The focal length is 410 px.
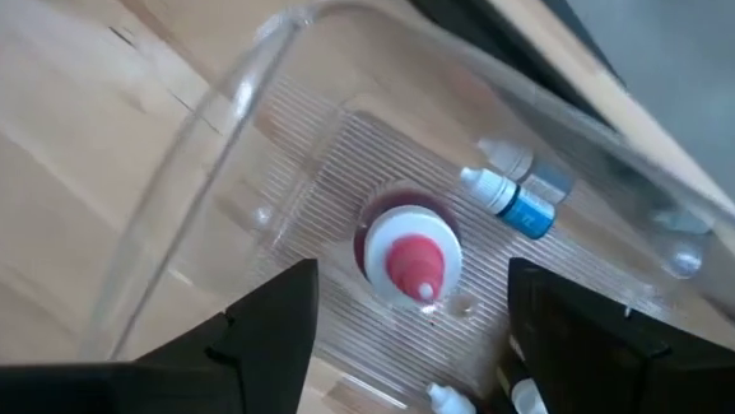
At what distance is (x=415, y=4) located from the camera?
198 millimetres

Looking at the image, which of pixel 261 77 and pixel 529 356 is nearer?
pixel 529 356

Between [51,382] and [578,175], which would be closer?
[51,382]

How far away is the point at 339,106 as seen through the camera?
20.5cm

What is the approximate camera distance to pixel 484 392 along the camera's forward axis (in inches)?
8.71

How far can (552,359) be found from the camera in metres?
0.082

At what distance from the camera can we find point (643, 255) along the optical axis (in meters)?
0.212

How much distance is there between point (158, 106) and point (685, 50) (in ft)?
0.876

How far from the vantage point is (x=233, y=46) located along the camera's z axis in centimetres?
20.2

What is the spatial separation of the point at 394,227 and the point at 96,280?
0.186 m

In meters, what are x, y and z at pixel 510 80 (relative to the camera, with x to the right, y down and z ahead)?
(0.069, -0.061, 0.198)

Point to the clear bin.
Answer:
(206, 139)

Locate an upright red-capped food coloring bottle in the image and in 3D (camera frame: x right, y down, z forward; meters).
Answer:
(409, 254), at (0.011, 0.012, 0.105)

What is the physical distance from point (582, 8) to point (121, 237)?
0.260m

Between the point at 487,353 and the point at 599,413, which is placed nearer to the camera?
the point at 599,413

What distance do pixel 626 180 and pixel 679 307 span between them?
7.8 cm

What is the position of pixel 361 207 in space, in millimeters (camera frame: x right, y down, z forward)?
(-3, 0, 211)

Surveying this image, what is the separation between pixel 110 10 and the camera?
7.88 inches

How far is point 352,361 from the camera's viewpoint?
0.723ft
